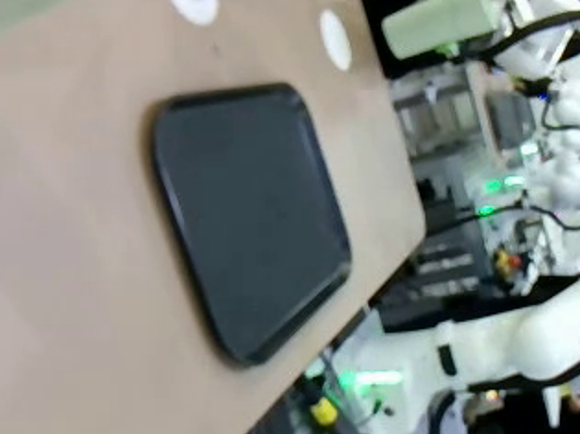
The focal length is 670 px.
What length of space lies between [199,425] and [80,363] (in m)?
0.139

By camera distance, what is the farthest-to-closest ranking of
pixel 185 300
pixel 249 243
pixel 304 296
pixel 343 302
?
pixel 343 302
pixel 304 296
pixel 249 243
pixel 185 300

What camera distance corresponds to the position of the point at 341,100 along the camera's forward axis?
101.3 centimetres

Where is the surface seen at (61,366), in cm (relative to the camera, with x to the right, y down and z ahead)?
(-16.0, 9.9, 43.9)

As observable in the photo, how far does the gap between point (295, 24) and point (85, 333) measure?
23.66 inches

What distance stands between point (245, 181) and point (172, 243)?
5.98 inches

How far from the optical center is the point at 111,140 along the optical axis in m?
0.541

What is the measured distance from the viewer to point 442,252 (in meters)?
2.799

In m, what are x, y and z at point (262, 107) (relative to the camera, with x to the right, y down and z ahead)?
(-0.034, -0.129, 0.787)

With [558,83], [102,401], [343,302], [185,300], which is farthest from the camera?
[558,83]

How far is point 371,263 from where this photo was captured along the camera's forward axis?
967 mm

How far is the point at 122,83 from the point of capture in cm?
56.8

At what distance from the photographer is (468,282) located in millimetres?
2705

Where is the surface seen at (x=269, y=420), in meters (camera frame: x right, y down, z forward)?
(-0.032, 0.270, 0.872)

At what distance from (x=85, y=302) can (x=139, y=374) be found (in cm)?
7.3

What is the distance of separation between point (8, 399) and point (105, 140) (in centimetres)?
22.8

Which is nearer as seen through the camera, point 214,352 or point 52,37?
point 52,37

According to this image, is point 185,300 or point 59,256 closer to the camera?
point 59,256

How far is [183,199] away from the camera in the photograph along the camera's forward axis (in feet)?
2.000

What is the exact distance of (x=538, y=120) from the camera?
2.520m

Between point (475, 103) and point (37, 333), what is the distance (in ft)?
6.719

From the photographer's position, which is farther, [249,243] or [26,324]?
[249,243]

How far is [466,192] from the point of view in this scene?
8.438 feet
